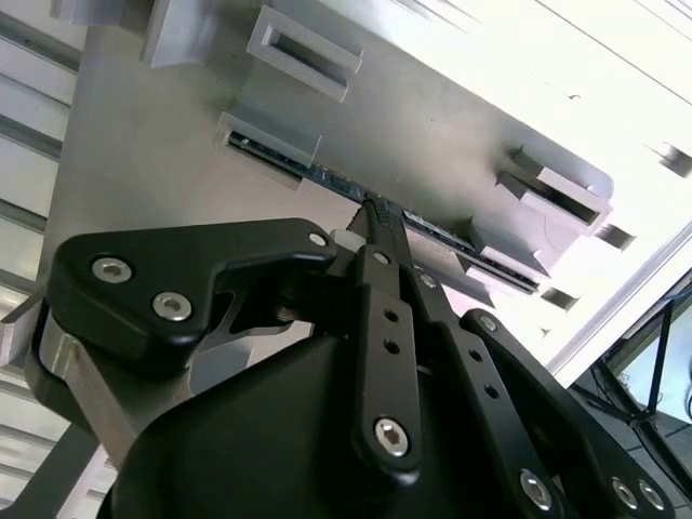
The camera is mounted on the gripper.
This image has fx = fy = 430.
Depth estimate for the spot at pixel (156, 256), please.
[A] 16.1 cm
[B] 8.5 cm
[B]
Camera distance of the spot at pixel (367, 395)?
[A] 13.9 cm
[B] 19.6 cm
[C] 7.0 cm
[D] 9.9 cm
[C]
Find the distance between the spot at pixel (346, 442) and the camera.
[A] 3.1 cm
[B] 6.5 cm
[B]
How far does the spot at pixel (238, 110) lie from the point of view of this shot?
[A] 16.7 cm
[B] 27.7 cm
[A]
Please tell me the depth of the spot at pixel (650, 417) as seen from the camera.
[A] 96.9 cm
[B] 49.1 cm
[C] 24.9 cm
[A]
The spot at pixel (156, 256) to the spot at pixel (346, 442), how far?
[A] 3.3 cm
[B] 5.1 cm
[B]
